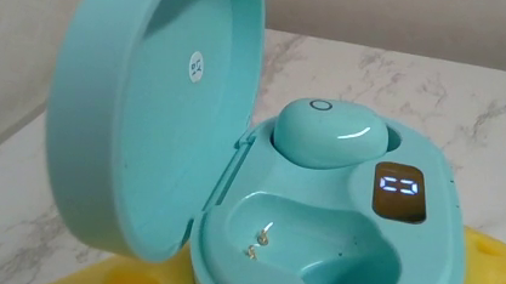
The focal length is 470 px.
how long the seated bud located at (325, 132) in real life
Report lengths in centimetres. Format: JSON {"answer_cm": 2.1}
